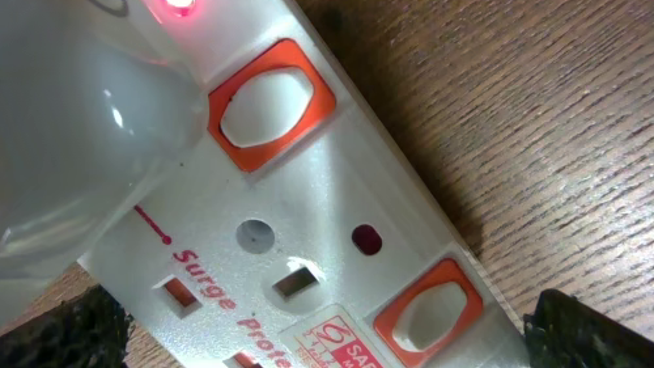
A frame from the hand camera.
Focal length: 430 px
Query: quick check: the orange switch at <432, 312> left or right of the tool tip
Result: Right.
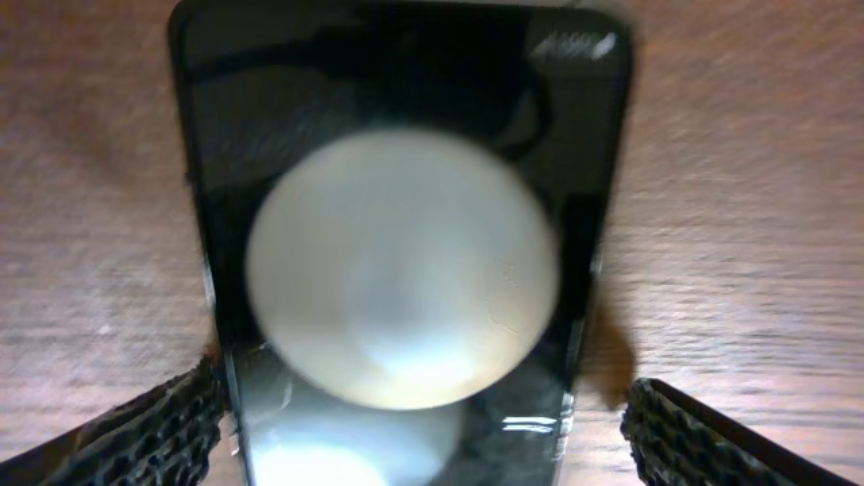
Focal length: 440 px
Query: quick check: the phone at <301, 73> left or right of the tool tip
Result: Left.
